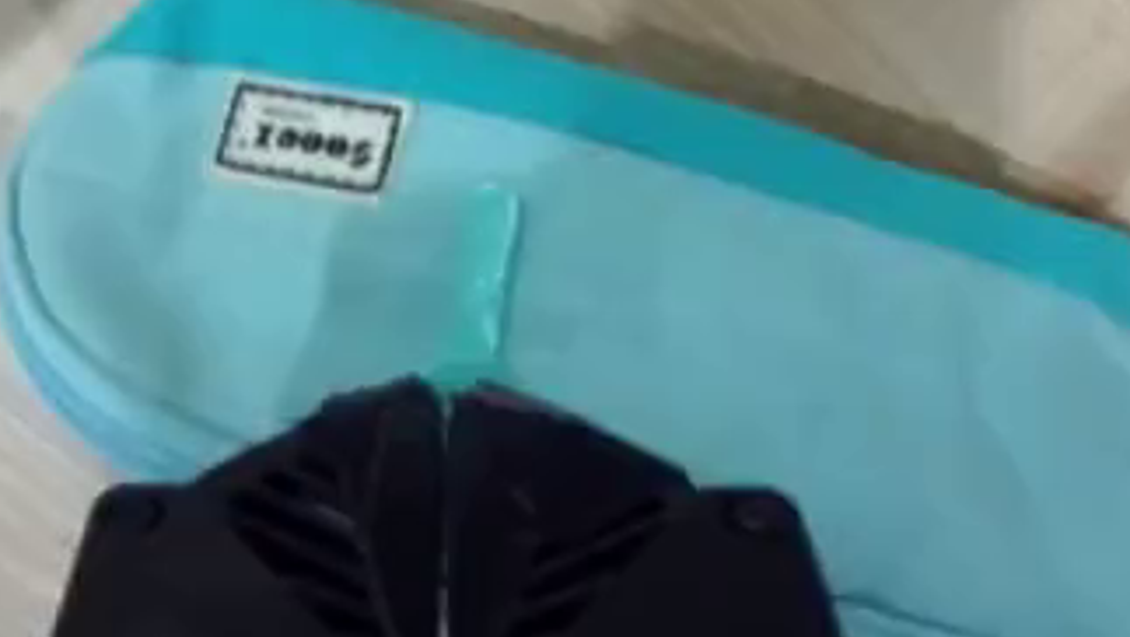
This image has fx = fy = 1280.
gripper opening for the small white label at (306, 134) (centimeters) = 1.8
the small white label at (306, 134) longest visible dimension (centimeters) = 3.2
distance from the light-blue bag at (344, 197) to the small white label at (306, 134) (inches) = 0.6
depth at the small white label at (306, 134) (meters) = 0.231
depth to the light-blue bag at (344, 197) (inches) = 8.9
